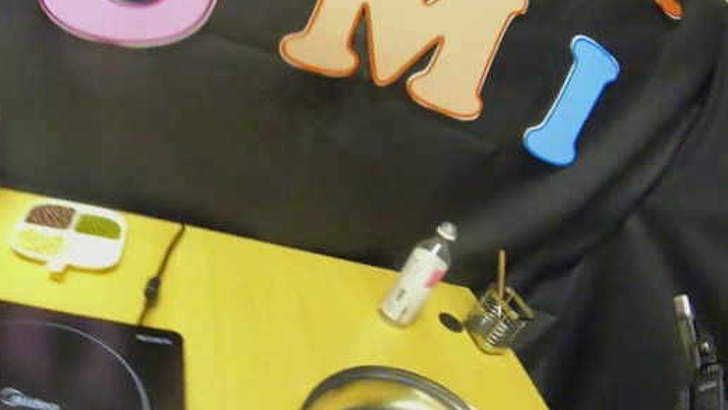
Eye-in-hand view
The range from the camera to the surface at [105, 143] is 0.58 m.
The estimated depth of the surface at [507, 94] from the camera is 0.73 m.
In this image, the depth of the surface at [401, 400] is roughly 0.44 m.
In the depth comparison of the surface at [522, 156] and the surface at [44, 137], the closer one is the surface at [44, 137].
Comparing the surface at [350, 53] and the surface at [104, 49], the smaller distance from the camera belongs to the surface at [104, 49].
